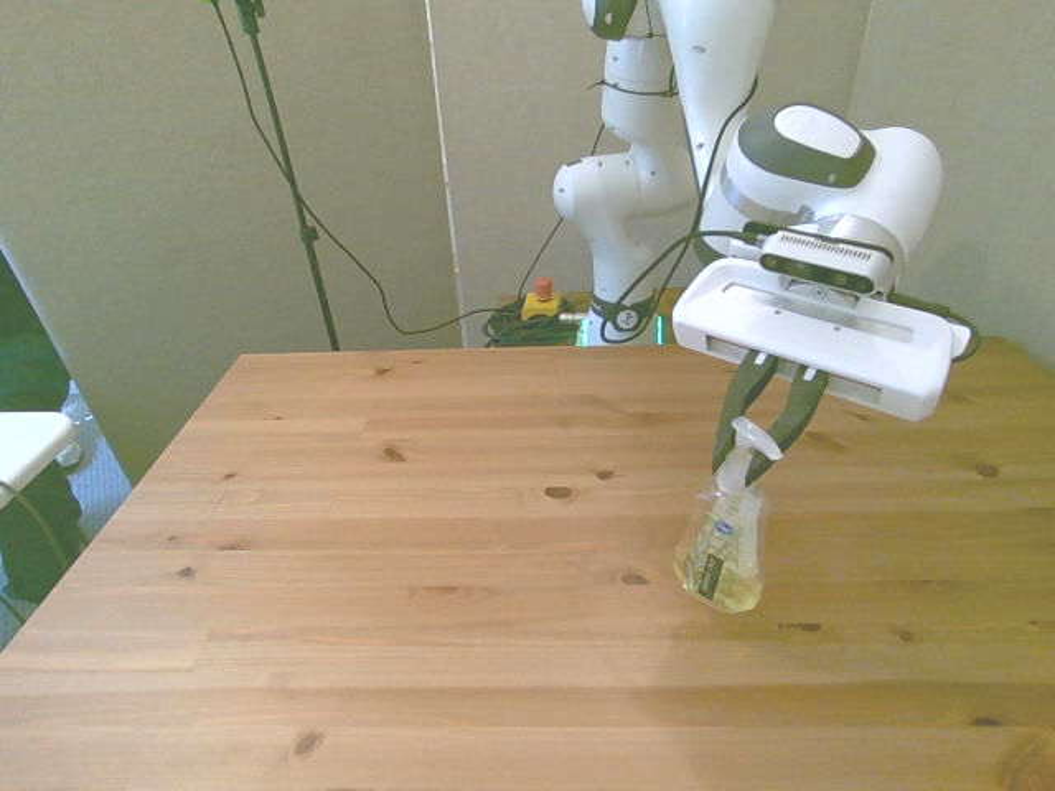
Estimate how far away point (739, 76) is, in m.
0.662
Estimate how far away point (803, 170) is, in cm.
51.1
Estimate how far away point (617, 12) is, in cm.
76.8
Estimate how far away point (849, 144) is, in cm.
51.2
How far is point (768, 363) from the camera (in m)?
0.484
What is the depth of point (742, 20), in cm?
62.6
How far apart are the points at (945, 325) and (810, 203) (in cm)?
14.4
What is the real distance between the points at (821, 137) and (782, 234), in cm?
8.0
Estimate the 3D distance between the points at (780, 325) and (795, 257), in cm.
5.7
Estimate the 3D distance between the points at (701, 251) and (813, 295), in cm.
16.6
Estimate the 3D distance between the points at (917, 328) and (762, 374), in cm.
10.9
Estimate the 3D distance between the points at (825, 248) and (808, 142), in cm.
9.0
